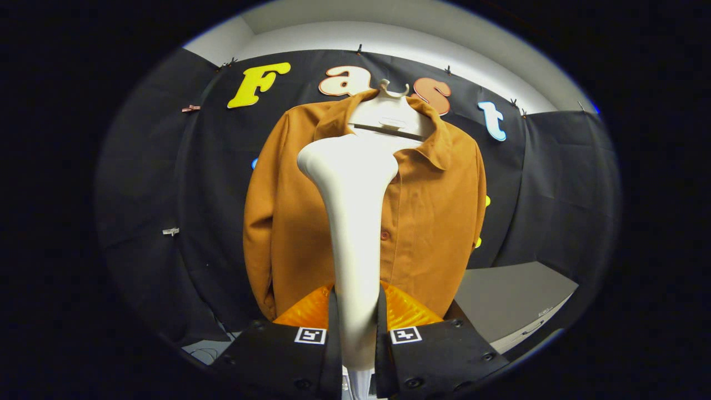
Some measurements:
| distance camera to point column 271, row 283 | 27.8 cm |
| point column 348, row 336 depth | 10.3 cm |
| distance camera to point column 449, row 275 | 28.3 cm |
| far object point column 219, row 236 vs point column 278, row 132 | Point column 219, row 236 |
| point column 325, row 96 depth | 59.4 cm |
| Euclidean distance point column 449, row 275 to point column 325, row 96 | 78.4 cm |
| sensor-to-point column 417, row 84 distance | 60.9 cm |
